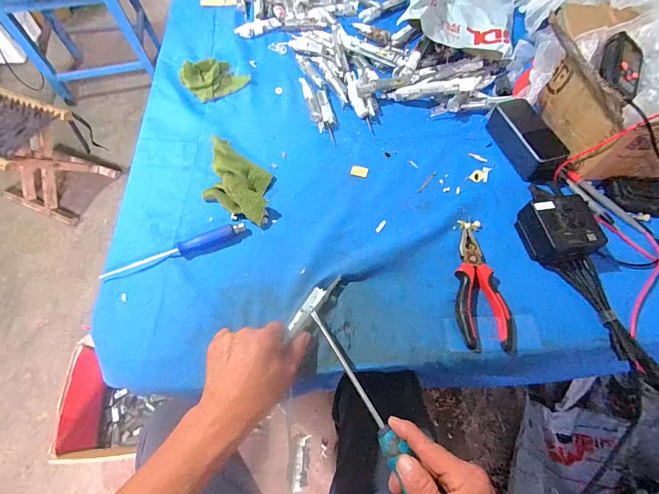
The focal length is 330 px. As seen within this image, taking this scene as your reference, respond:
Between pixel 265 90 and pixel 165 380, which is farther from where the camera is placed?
pixel 265 90

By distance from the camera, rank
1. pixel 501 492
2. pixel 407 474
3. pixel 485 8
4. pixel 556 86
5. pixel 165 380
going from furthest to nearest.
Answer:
pixel 501 492
pixel 485 8
pixel 556 86
pixel 165 380
pixel 407 474

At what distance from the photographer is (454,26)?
0.654 m

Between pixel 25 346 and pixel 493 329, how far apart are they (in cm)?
129.0

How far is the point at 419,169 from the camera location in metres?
0.523

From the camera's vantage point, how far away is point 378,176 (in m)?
0.519

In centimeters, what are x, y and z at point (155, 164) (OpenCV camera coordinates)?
(-27.3, -13.0, 52.0)

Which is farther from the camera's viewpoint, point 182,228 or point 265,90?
point 265,90

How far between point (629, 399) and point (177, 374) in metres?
1.001

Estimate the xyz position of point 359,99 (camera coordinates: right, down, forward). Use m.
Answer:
(0.052, -0.258, 0.582)

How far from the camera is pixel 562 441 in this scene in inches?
33.81

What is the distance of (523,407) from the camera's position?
800 millimetres

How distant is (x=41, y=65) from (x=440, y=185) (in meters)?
1.709

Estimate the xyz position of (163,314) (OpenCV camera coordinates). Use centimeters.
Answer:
(-20.5, 8.4, 41.1)

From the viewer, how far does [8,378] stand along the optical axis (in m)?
0.963

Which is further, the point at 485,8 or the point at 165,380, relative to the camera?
the point at 485,8

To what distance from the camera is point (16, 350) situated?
100.0cm

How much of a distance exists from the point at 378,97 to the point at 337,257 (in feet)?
1.078

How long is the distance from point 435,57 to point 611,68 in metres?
0.280

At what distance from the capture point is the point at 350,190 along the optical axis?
509 millimetres

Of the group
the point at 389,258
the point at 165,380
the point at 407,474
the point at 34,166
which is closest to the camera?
the point at 407,474

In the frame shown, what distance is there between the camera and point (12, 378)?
96.3 centimetres

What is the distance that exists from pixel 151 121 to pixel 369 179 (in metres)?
0.383
